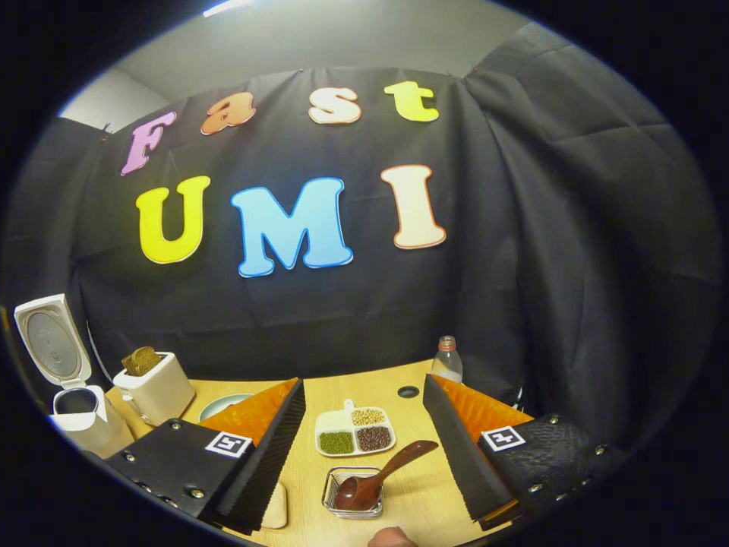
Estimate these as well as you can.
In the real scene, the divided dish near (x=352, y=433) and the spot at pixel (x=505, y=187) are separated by 88.0 centimetres, point to point.
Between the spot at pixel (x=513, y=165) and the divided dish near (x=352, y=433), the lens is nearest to the divided dish near (x=352, y=433).
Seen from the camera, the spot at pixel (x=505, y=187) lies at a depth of 66.5 centimetres.
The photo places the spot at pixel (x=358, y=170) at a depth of 70.3 centimetres.
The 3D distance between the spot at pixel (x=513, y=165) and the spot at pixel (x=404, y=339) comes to 75.2 centimetres.
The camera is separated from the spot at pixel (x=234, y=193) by 64.1 centimetres.
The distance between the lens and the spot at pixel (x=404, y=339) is 72.5 centimetres.
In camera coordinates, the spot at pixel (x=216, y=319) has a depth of 64.3 centimetres.
